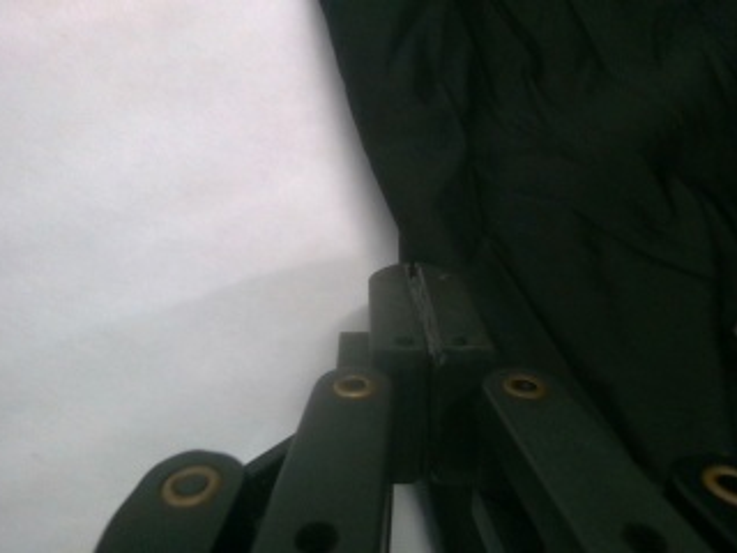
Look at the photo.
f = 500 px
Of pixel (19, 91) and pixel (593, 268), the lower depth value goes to pixel (19, 91).
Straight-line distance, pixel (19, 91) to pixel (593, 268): 14 centimetres.
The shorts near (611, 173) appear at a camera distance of 15 centimetres.
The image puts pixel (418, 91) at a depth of 13 centimetres.
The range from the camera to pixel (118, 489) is 9 centimetres.
